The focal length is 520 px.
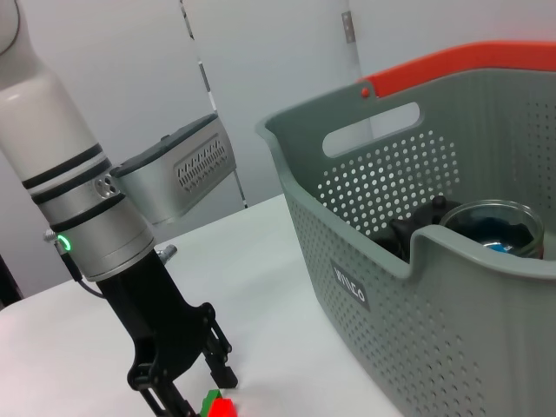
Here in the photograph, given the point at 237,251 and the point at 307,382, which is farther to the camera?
the point at 237,251

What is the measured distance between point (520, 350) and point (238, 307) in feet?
1.262

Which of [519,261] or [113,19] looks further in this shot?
[113,19]

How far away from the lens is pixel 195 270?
26.48 inches

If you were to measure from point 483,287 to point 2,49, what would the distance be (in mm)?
286

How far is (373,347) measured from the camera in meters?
0.375

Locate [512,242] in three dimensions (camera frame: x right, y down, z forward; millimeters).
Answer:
(190, 26, 439)

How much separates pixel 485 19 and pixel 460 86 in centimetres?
6.8

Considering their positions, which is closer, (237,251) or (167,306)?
(167,306)

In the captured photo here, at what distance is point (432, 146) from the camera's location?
0.560 m

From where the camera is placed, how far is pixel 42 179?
33.1cm

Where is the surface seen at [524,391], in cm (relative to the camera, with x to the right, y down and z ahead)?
(10.6, 7.9, 23.4)

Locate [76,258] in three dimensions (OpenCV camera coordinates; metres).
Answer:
(-0.138, 0.032, 0.355)

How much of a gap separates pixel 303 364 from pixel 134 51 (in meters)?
0.549

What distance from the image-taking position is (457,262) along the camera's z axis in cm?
22.8

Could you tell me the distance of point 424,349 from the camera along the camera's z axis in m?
0.300

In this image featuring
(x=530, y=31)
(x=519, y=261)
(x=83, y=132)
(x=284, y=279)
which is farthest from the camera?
(x=284, y=279)

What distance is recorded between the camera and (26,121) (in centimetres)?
32.0

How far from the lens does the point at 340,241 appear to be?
0.353 m

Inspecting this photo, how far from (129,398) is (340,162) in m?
0.302

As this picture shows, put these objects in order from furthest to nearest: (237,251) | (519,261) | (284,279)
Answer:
(237,251) > (284,279) > (519,261)

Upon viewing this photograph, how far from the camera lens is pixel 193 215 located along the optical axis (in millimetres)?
912

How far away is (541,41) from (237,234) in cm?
43.5
